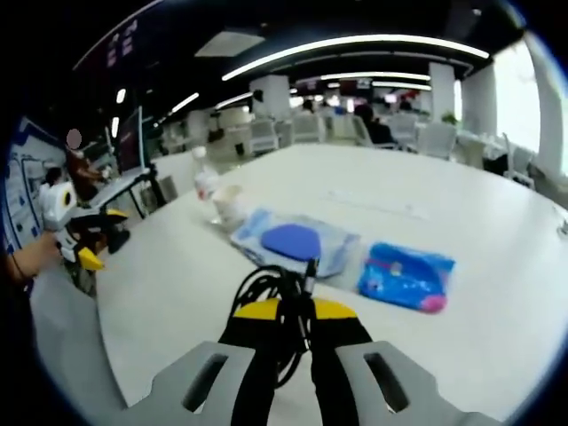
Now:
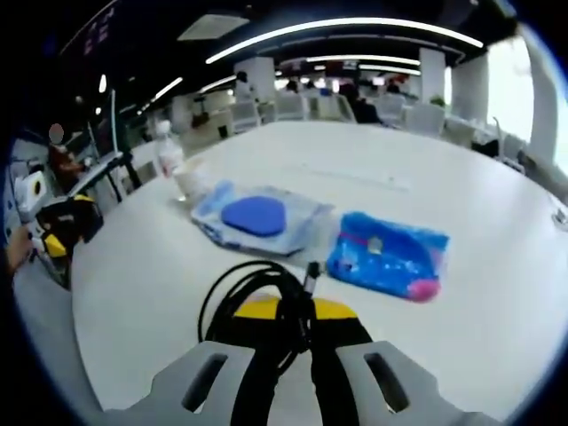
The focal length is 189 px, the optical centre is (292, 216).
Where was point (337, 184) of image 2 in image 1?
[361, 213]
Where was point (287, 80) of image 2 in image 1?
[302, 98]
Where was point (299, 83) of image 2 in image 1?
[314, 102]
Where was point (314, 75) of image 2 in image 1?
[328, 93]
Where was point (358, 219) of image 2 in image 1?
[383, 249]
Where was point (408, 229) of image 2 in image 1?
[423, 255]
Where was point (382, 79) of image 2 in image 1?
[394, 96]
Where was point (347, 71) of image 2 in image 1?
[361, 90]
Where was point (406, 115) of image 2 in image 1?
[419, 134]
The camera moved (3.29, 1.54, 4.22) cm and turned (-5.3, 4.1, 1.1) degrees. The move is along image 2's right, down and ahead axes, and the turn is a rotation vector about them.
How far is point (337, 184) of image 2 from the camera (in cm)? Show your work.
Same point in image 1: (361, 213)
Lens distortion: small
With the camera's turn undone = (361, 213) rotated by (5.3, -4.1, -1.1) degrees = (346, 195)
Parallax in y = 195 - 184 = 11 px
Pixels from centre = 195 - 216 = -21 px
Depth = (focal length * move down - pixels from centre * move ahead) / parallax = (189 * 1.54 - (-21) * 4.22) / 11 = (291.06 - (-88.62)) / 11 = 379.68 / 11 = 34.5 cm
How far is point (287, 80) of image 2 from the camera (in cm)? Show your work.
Same point in image 1: (302, 98)
Lens distortion: too large to triangulate
Depth ~ 284.2 cm
